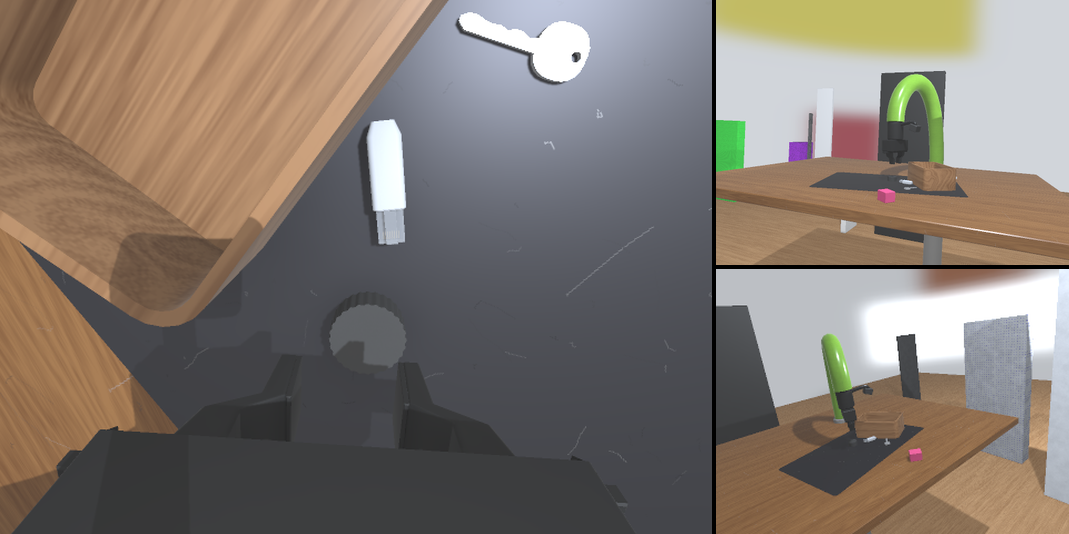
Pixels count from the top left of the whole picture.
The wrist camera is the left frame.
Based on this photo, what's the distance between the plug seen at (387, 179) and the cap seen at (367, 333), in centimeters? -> Roughly 6.9 centimeters.
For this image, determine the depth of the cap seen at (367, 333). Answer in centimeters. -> It's about 19.5 centimeters away.
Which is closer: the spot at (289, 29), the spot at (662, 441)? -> It's the spot at (289, 29).
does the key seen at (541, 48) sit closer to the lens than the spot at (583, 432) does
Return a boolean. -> true
